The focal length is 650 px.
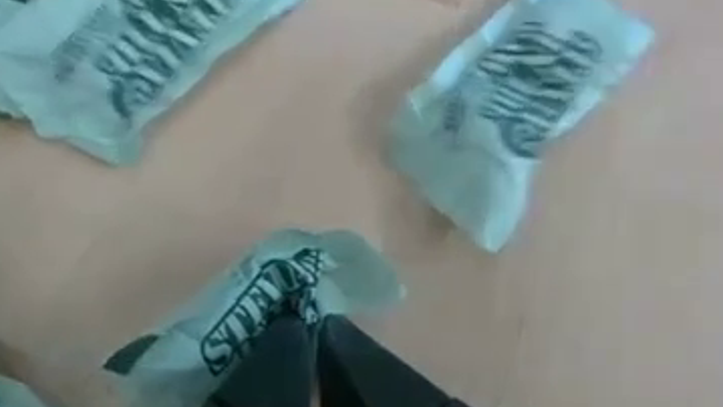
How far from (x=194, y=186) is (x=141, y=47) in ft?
0.085

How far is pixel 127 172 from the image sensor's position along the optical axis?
11.2cm

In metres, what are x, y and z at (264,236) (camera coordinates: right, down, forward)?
(-0.017, 0.006, 0.112)

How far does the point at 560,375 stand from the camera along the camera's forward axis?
115mm

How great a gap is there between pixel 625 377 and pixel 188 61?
93mm

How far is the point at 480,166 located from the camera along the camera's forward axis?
116 mm

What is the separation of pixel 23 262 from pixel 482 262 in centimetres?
7.9

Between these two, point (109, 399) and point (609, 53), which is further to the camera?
point (609, 53)

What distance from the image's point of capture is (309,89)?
12.4cm

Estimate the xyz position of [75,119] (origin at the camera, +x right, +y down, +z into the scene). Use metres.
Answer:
(-0.049, -0.015, 0.108)

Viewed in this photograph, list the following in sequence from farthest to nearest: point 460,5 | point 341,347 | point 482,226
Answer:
1. point 460,5
2. point 482,226
3. point 341,347

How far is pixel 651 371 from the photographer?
0.118m

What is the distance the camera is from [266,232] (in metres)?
0.113

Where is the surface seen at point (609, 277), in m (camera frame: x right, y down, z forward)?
(0.043, 0.013, 0.123)

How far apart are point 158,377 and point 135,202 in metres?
0.032

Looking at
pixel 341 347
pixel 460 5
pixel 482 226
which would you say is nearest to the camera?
pixel 341 347

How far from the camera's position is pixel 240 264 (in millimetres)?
107

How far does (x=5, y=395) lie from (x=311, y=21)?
0.086 m

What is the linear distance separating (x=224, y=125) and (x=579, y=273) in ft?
0.224

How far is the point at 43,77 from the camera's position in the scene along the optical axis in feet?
0.349

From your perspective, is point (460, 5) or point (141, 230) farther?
point (460, 5)

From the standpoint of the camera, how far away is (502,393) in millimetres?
112

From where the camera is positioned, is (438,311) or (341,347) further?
(438,311)
